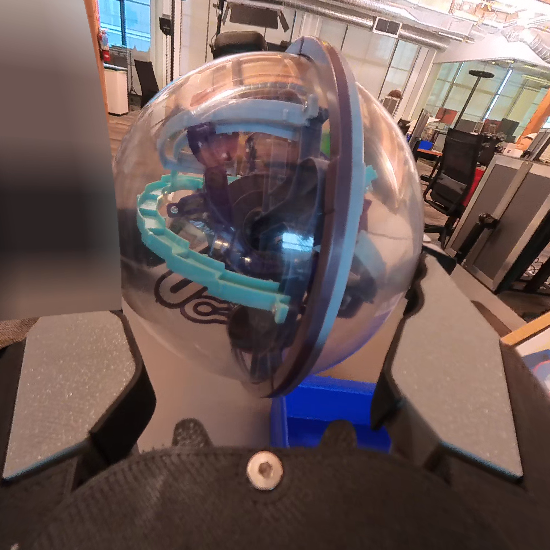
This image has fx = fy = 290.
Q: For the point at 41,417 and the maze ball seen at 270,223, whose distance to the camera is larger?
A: It would be the maze ball seen at 270,223.
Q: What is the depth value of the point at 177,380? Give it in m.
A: Close to 0.322 m.
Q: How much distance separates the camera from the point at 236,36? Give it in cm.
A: Estimated at 22.9 cm.
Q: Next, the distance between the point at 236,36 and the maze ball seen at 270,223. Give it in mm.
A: Estimated: 223 mm.
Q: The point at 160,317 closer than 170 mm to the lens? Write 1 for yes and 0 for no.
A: 1
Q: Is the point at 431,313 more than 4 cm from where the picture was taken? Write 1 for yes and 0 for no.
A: 1
